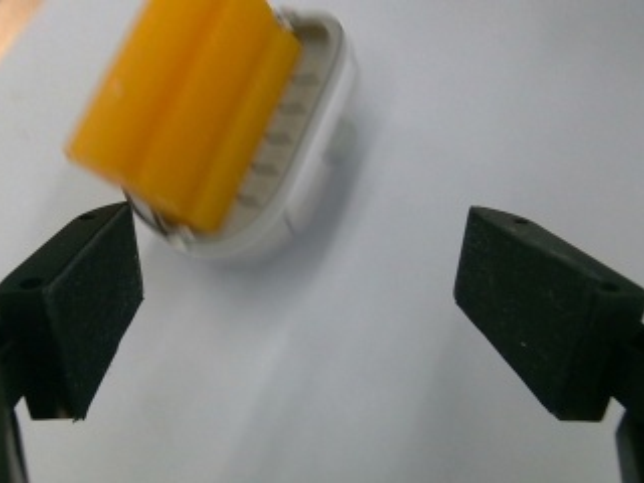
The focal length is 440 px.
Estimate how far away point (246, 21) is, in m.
0.190
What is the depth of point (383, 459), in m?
0.201
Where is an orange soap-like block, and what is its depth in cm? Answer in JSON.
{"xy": [176, 119], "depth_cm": 17.9}
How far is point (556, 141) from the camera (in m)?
0.227
